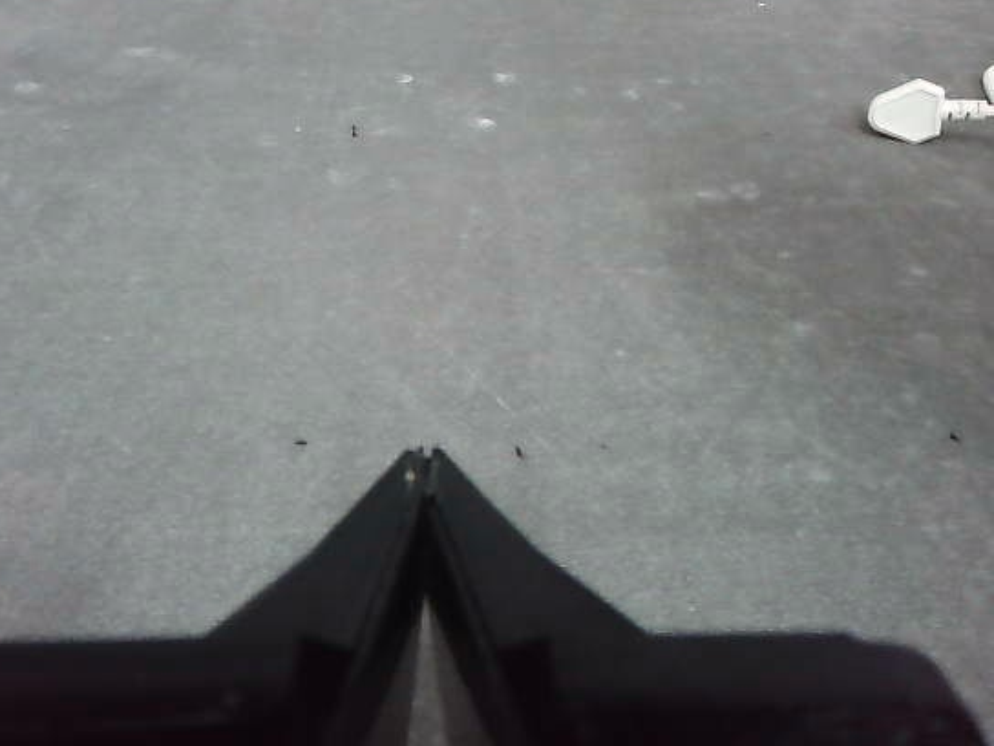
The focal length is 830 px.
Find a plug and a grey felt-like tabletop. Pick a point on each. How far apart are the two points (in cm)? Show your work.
Plug: at (918, 108), depth ≈ 45.5 cm
Grey felt-like tabletop: at (190, 271), depth ≈ 35.3 cm
Difference across the image ≈ 38.0 cm
Depth difference = 45.5 − 35.3 = 10.2 cm
Distance = √(difference across the image² + depth difference²) = √(38.0² + 10.2²) = 39.3 cm
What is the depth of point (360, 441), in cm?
27.4
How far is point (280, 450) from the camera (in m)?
0.270
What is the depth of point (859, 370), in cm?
30.5
